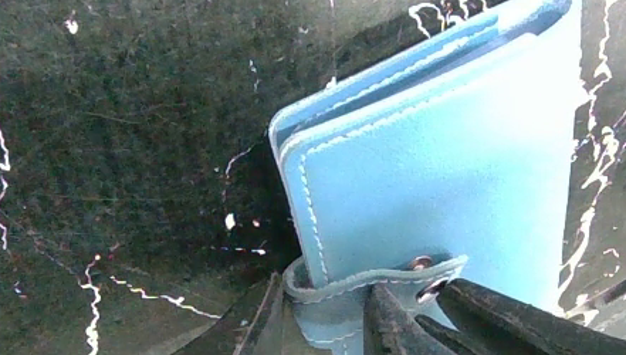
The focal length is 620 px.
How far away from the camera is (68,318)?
0.126 m

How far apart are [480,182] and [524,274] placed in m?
0.046

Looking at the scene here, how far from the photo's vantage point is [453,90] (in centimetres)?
12.1

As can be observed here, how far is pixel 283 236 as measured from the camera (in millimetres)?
144

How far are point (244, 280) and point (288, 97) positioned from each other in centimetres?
4.7

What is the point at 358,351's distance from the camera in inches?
6.31

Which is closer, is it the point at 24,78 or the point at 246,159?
the point at 24,78

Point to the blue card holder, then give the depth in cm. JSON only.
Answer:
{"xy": [447, 168], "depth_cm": 13.2}

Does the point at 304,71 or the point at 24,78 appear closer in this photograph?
the point at 24,78

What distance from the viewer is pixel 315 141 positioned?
0.376 ft

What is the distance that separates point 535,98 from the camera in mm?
131

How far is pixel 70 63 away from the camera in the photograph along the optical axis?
0.330 feet

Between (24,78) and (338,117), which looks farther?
(338,117)

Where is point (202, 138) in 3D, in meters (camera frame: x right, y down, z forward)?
(-0.021, -0.007, 0.120)

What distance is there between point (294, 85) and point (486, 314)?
0.208 ft

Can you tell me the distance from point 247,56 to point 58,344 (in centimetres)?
7.2

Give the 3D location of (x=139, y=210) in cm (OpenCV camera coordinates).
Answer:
(-3.4, 0.7, 12.1)

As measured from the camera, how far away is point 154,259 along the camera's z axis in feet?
0.423
